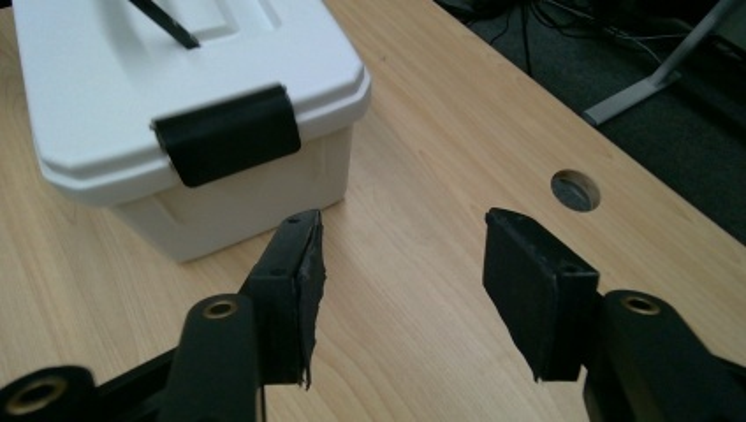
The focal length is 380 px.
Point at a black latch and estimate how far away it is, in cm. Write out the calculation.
Pixel: (224, 138)
Edge pixels: (169, 155), (294, 119)
Size in pixels = sqrt((294 - 169)**2 + (155 - 119)**2) = 130 px
Actual size ~ 6.5 cm
Depth = focal length * actual size / size in pixels = 380 * 6.5 / 130 = 19.0 cm
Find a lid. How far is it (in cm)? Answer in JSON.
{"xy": [113, 74], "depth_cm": 20.3}
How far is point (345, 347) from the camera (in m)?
0.28
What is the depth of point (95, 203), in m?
0.19
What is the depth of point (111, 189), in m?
0.19
